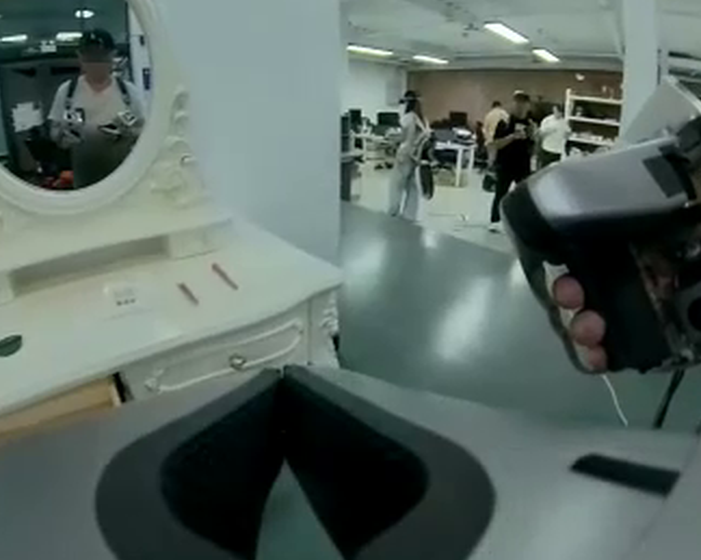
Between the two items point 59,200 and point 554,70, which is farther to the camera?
point 554,70

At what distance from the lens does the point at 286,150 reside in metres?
0.99

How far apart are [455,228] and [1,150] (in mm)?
3774

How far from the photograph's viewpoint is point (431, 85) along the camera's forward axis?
5.12 meters

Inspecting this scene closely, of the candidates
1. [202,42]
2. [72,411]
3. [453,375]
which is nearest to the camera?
[72,411]

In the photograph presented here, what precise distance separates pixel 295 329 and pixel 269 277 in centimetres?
12.5

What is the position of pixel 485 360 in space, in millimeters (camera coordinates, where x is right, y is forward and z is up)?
(685, 1685, -413)

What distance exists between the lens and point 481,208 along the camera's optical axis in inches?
165.72

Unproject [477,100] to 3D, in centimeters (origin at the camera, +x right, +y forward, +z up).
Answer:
(237.2, 521.0, 304.1)

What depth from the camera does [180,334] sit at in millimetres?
507

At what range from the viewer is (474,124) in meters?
5.30

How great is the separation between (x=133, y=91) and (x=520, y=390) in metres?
1.87

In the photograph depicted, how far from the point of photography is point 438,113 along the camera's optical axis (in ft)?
17.59

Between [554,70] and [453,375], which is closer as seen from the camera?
[453,375]

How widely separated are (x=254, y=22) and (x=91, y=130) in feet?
1.84

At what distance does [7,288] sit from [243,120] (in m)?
0.75

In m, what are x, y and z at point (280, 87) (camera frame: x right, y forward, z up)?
(-0.203, 0.882, 0.598)

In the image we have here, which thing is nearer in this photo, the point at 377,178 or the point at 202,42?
the point at 202,42

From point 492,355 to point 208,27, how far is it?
1861 mm

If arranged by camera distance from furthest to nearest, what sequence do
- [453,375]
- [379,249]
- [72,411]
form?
1. [379,249]
2. [453,375]
3. [72,411]

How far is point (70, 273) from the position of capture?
609mm

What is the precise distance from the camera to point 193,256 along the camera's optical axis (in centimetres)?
75.1

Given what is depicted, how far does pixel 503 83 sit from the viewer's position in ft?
16.87
